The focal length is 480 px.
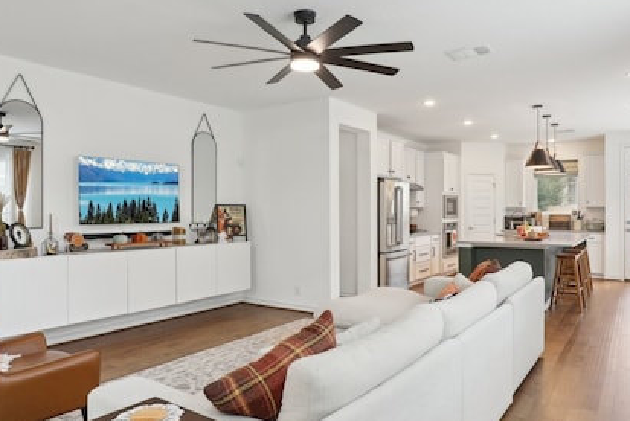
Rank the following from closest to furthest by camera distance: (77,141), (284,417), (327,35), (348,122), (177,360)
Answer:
(284,417) → (327,35) → (177,360) → (77,141) → (348,122)

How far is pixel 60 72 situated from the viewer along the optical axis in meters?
4.76

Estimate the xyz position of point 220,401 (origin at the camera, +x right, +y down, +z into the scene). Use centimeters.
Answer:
(-31, 63, 157)

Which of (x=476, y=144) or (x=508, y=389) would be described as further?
(x=476, y=144)

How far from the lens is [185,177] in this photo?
234 inches

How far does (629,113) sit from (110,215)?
701cm

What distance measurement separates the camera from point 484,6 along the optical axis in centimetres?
328

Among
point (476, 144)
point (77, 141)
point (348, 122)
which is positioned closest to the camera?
point (77, 141)

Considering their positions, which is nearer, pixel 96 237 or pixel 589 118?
pixel 96 237

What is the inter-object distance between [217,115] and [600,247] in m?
7.15

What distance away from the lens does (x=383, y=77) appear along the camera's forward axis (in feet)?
16.1

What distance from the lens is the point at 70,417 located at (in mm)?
3001

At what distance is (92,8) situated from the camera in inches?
130

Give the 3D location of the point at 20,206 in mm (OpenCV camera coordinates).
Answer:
(-2769, -37, 4491)

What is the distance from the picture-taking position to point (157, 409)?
151cm

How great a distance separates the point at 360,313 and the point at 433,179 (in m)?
5.70

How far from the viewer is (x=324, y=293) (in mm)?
5930

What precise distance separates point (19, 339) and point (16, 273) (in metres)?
1.29

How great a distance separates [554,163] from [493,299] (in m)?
4.70

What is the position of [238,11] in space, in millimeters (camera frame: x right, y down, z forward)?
(-535, -1399, 3333)

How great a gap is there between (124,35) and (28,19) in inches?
26.0

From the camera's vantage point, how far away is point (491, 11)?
335cm

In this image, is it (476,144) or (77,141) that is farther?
(476,144)
